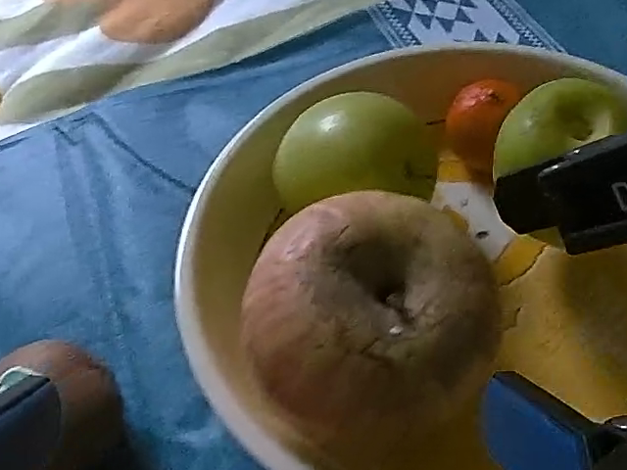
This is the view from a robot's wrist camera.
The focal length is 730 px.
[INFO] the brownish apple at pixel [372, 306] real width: 68 millimetres
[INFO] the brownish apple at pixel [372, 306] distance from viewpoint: 179 millimetres
